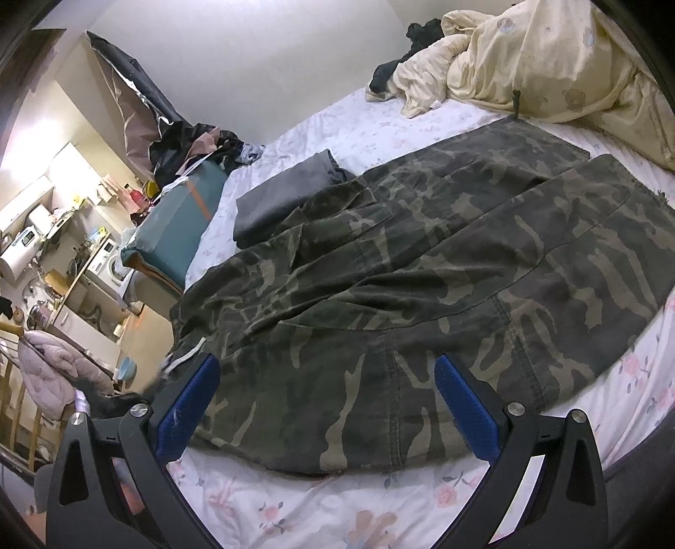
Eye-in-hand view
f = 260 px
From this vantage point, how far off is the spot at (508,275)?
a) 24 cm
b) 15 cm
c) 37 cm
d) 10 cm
a
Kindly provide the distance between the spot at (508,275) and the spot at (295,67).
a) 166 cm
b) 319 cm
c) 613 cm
a
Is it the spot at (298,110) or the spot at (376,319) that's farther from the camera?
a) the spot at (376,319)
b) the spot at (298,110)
b
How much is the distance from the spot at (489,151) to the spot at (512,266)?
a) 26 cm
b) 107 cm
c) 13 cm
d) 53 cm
a
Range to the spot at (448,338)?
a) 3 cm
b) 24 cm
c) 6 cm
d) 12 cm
b
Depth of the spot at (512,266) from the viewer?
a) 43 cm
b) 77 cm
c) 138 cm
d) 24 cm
d
